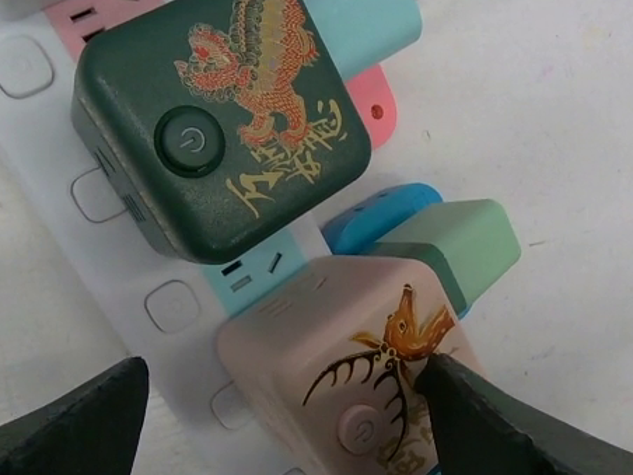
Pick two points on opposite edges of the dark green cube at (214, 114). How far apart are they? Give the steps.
True size ≈ 5.5 cm
Edge pixels: (159, 7), (274, 231)
Apparent size = √((274 - 159)² + (231 - 7)²) = 252 px
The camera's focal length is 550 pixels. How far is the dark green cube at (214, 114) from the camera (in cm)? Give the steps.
Distance from the camera = focal length · true size / apparent size = 550 · 5.5 / 252 = 12.0 cm
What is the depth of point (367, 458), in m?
0.145
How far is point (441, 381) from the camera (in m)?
0.131
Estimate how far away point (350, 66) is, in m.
0.153
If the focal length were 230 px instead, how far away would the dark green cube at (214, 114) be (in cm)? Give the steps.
Distance from the camera = focal length · true size / apparent size = 230 · 5.5 / 252 = 5.0 cm
